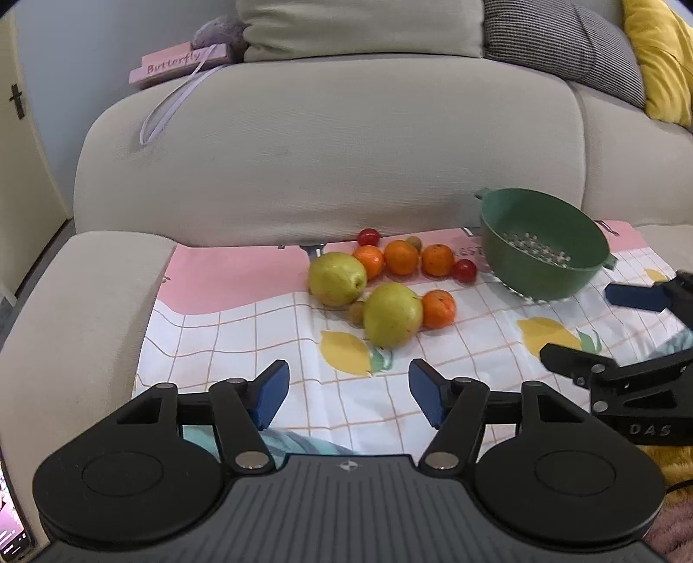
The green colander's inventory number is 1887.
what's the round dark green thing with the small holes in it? It's a colander.
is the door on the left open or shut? Looks shut.
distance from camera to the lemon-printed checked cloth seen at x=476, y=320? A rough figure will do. 36 cm
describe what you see A black two-fingered gripper is over a beige sofa where a printed cloth is spread out with a loose group of round fruit-like items and a green colander, and there are cushions along the top.
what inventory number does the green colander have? The green colander's inventory number is 1887.
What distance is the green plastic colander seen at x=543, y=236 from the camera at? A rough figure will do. 44 cm
